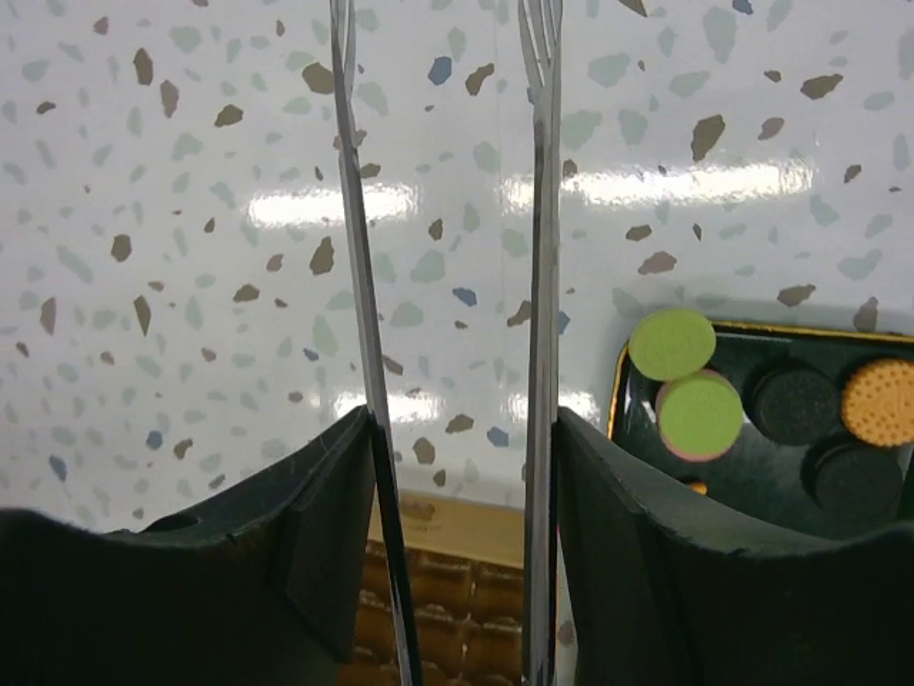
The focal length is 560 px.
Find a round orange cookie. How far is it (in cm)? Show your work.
Pixel: (877, 406)
Edge pixels: (877, 362), (877, 445)
Span in the image = 445 − 362 = 83 px
Physical span ≈ 4.7 cm
Distance from the camera = focal length × physical span / span in the image = 560 × 4.7 / 83 = 31.7 cm
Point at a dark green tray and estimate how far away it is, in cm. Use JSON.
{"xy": [757, 479], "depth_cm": 33.5}
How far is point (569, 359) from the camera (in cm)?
33.7
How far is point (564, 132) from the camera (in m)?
0.308
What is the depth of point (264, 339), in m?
0.365
